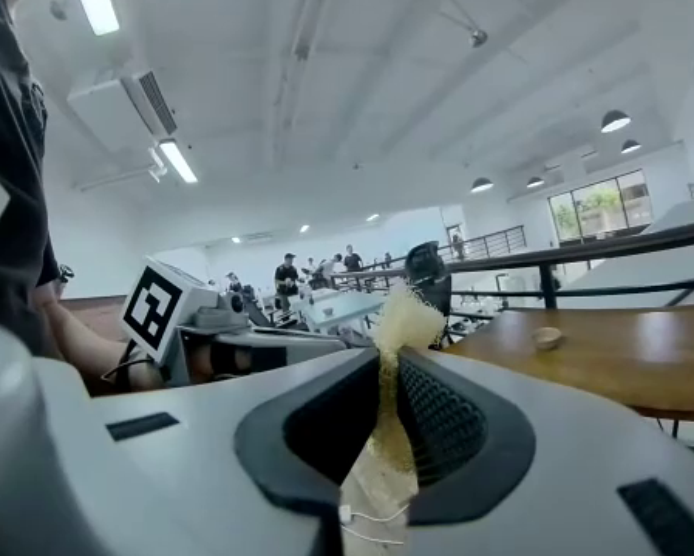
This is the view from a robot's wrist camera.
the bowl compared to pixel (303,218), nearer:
the bowl
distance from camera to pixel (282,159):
4.13 metres
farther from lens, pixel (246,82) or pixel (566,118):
pixel (566,118)
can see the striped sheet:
0
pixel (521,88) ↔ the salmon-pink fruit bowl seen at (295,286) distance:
salmon-pink fruit bowl not found
